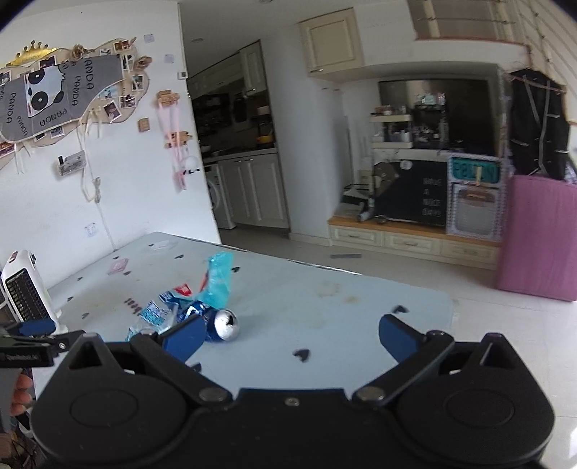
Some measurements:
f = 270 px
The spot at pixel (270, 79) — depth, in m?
2.083
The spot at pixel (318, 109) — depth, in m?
2.052
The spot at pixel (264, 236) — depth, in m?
2.943
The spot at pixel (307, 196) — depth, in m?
2.431
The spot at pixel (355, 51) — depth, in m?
1.540
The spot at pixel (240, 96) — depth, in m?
2.978
